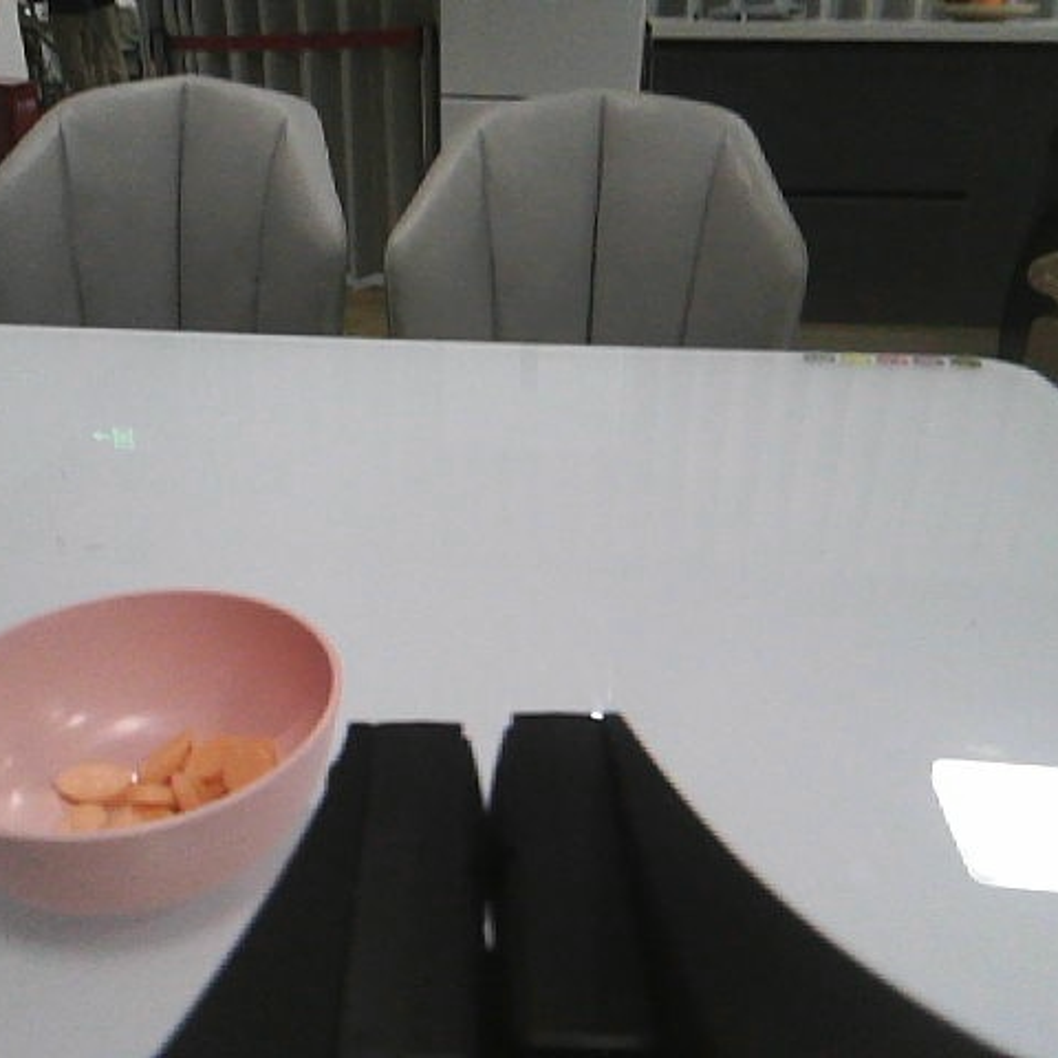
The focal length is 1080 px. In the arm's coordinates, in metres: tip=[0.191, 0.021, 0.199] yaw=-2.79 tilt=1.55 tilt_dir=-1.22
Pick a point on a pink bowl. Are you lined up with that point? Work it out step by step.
Pink bowl: at (102, 677)
Going straight down, the gripper lands at: (489, 801)
Offset right in the image ≈ -0.144 m
Offset up in the image ≈ 0.255 m
Image right, in the arm's axes = (cos(yaw), sin(yaw)) = (cos(-2.79), sin(-2.79)) = (-0.939, -0.344)
Image up, in the arm's axes = (-sin(yaw), cos(yaw)) = (0.344, -0.939)
Move = offset right * image right + offset up * image up = -0.144 * (-0.939, -0.344) + 0.255 * (0.344, -0.939) = (0.223, -0.190) m
Target = tip + move = (0.191, 0.021) + (0.223, -0.190) = (0.414, -0.169) m
Length of the move = sqrt(0.223^2 + (-0.190)^2) = 0.293 m
Lined up (within 0.02 m)? 0.293 >= 0.02, so no
